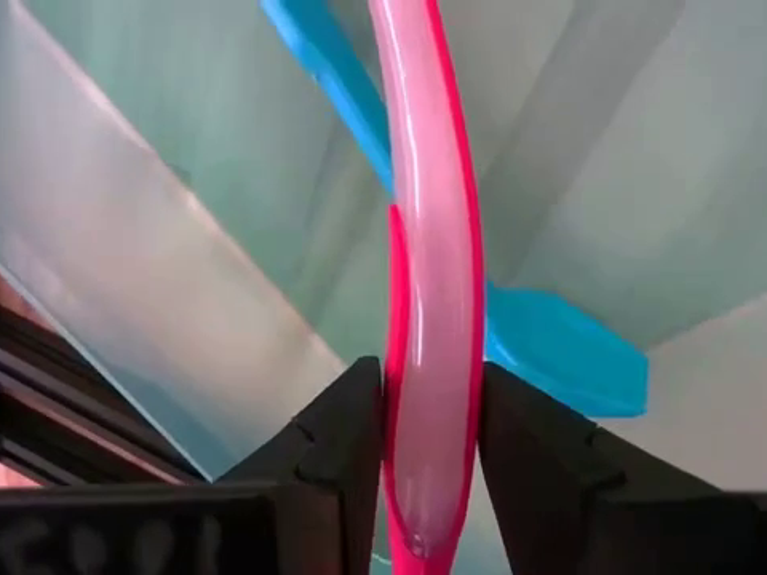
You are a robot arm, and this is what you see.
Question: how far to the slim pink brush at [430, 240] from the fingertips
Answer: 3.3 centimeters.

